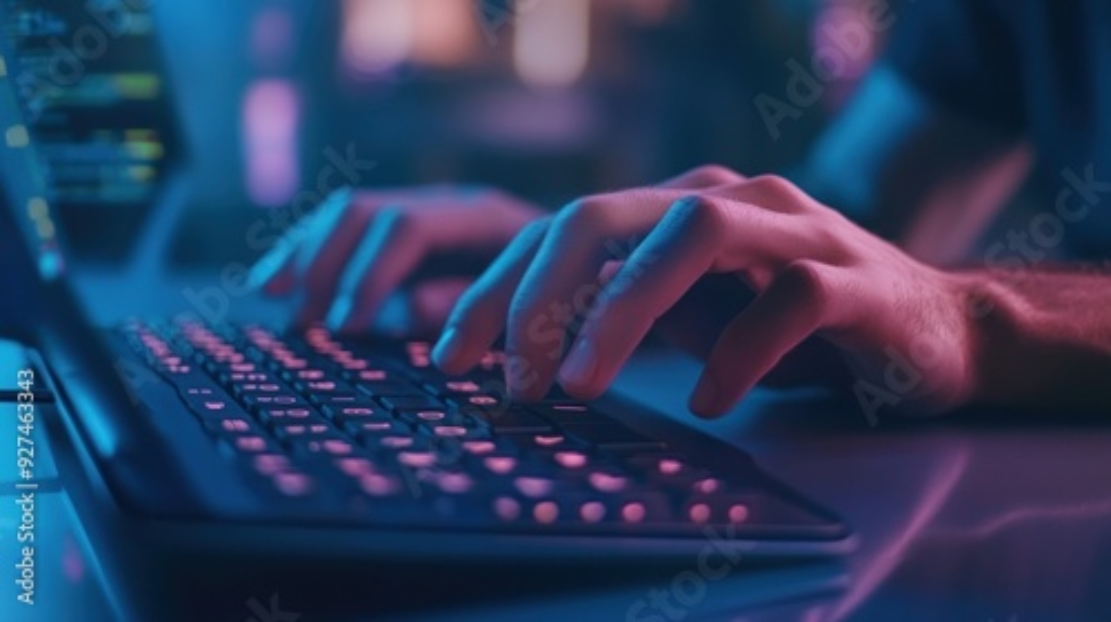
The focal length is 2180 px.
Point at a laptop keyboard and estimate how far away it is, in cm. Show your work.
Pixel: (425, 436)
Endpoints: (127, 338), (749, 516)
Size in pixels = √((749 - 127)² + (516 - 338)²) = 647 px
True size ≈ 22.0 cm
Depth = focal length · true size / size in pixels = 2180 · 22.0 / 647 = 74.1 cm
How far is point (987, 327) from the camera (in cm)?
92.4
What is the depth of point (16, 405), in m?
0.800
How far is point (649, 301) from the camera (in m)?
0.811
